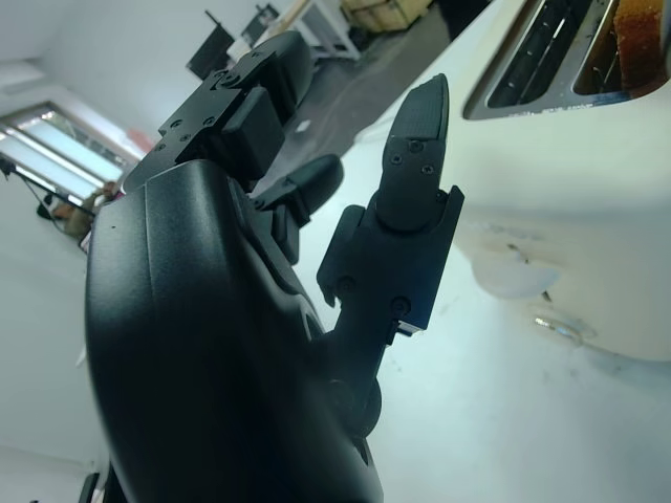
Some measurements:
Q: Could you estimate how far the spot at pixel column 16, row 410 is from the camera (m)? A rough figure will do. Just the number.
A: 1.60
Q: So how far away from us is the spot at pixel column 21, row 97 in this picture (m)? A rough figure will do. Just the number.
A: 3.16
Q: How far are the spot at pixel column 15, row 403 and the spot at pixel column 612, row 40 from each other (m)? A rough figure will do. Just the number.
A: 2.52
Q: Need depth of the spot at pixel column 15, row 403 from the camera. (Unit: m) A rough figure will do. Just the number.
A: 1.61
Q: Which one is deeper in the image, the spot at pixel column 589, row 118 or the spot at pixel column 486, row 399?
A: spot at pixel column 486, row 399
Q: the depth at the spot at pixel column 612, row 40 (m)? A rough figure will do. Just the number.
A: 0.14
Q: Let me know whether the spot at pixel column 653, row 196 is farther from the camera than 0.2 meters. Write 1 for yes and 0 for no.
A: 0
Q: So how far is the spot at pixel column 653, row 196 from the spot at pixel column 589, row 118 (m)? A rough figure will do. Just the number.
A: 0.04
